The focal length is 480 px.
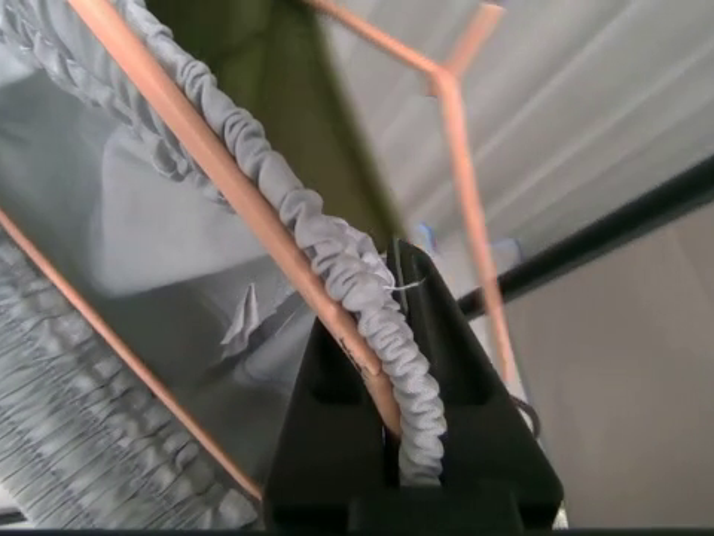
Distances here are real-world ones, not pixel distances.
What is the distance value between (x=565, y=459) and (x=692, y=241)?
0.675 metres

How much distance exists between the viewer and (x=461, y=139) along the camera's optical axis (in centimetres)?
115.7

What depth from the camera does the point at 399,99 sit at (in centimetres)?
103.2

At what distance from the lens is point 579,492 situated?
1347mm

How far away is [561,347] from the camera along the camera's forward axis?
4.752 feet

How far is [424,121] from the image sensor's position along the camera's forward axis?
1.107 m

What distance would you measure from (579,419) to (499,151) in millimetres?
783

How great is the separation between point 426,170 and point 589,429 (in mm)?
842

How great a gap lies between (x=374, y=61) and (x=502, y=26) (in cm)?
24.1

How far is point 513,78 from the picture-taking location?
3.244 feet

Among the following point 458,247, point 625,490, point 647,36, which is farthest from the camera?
point 458,247

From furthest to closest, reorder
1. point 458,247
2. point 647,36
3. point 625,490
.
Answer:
1. point 458,247
2. point 625,490
3. point 647,36

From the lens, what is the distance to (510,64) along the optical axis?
96.2cm

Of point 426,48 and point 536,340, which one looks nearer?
point 426,48

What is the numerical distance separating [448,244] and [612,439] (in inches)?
29.25

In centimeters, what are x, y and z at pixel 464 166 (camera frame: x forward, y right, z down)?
(124.9, 27.2, -26.2)

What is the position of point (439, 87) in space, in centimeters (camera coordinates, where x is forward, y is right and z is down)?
(100.9, 16.8, -37.6)

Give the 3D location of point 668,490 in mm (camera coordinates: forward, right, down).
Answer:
(1157, 734, 526)

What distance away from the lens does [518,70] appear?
0.973 metres

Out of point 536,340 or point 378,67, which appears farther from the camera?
point 536,340

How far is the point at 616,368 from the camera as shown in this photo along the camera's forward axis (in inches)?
51.24

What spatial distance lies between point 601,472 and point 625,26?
1.080 metres
